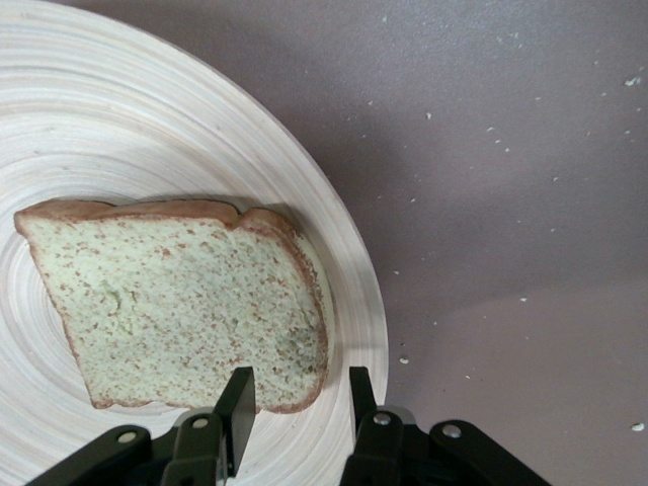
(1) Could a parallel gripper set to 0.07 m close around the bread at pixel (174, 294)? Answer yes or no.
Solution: No
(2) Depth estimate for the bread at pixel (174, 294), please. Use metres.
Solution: ~0.18 m
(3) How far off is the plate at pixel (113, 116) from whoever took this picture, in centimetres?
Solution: ~16 cm
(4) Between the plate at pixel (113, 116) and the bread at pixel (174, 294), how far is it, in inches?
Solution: ~3 in
